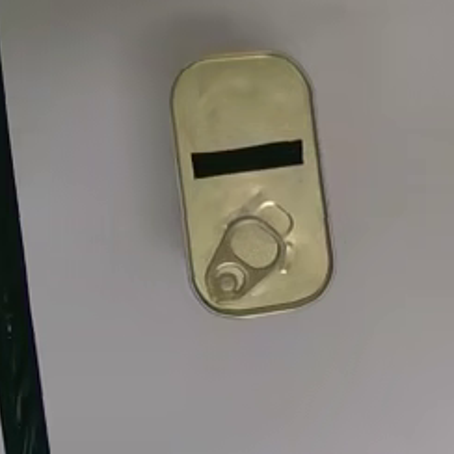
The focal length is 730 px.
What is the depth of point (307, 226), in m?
0.284
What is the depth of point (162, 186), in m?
0.322
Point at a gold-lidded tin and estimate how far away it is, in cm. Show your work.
Position in the image: (253, 198)
Edge pixels: (237, 55), (265, 314)
Span in pixels = sqrt((265 - 237)^2 + (314 - 55)^2) = 261 px
True span: about 10.0 cm
Distance = focal length * true span / span in pixels = 730 * 10.0 / 261 = 28.0 cm
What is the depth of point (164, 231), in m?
0.321
